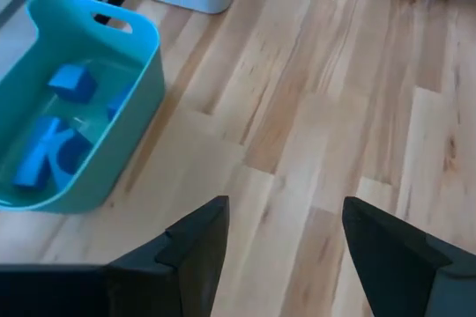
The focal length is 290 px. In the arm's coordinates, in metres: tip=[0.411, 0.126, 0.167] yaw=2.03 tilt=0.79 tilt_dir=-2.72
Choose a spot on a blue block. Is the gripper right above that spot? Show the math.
Blue block: pixel (72, 83)
Spot straight below the gripper: (270, 260)
Error right in the image: about -0.207 m
Error up in the image: about 0.169 m
Image right, in the arm's axes = (cos(yaw), sin(yaw)) = (cos(2.03), sin(2.03)) = (-0.443, 0.896)
Image up, in the arm's axes = (-sin(yaw), cos(yaw)) = (-0.896, -0.443)
Move = error right * image right + error up * image up = -0.207 * (-0.443, 0.896) + 0.169 * (-0.896, -0.443) = (-0.060, -0.260) m
Goal = tip + move = (0.411, 0.126) + (-0.060, -0.260) = (0.351, -0.134) m
Length of the move = sqrt((-0.060)^2 + (-0.260)^2) = 0.267 m
Lined up (within 0.02 m)? 0.267 >= 0.02, so no
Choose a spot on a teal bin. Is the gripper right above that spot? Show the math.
Teal bin: pixel (117, 53)
Spot straight below the gripper: (270, 260)
Error right in the image: about -0.177 m
Error up in the image: about 0.224 m
Image right, in the arm's axes = (cos(yaw), sin(yaw)) = (cos(2.03), sin(2.03)) = (-0.443, 0.896)
Image up, in the arm's axes = (-sin(yaw), cos(yaw)) = (-0.896, -0.443)
Move = error right * image right + error up * image up = -0.177 * (-0.443, 0.896) + 0.224 * (-0.896, -0.443) = (-0.122, -0.258) m
Goal = tip + move = (0.411, 0.126) + (-0.122, -0.258) = (0.289, -0.132) m
Length of the move = sqrt((-0.122)^2 + (-0.258)^2) = 0.285 m
Lined up (within 0.02 m)? 0.285 >= 0.02, so no
